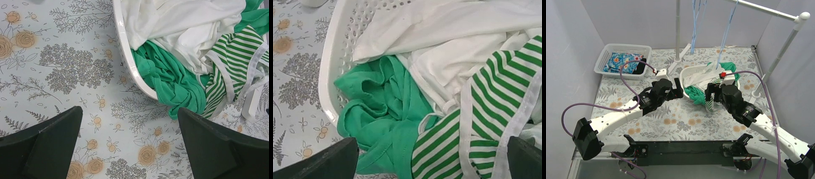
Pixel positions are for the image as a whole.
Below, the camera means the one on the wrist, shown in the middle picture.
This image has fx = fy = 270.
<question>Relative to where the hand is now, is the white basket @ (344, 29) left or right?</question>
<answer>left</answer>
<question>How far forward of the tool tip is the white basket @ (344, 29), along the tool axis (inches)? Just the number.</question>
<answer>7.9</answer>
